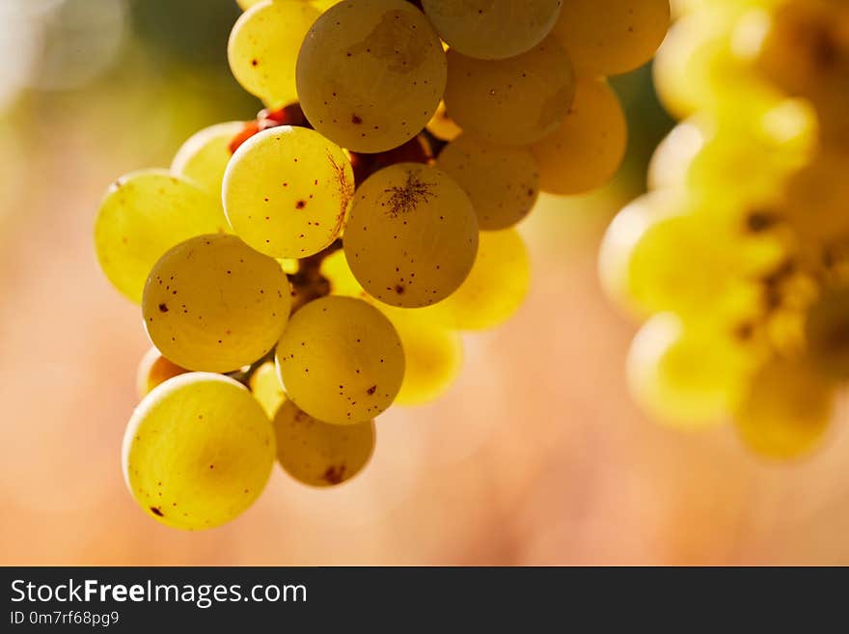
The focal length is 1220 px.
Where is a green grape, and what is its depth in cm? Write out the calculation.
Position in the image: (198, 452)
Edge pixels: (159, 521), (234, 382)
Size in pixels = √((234 − 159)² + (521 − 382)²) = 158 px
Physical size ≈ 1.5 cm
Distance = focal length × physical size ÷ size in pixels = 1220 × 1.5 ÷ 158 = 11.6 cm
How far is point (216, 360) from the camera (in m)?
0.110
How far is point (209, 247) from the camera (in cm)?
10.9
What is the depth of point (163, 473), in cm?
11.1
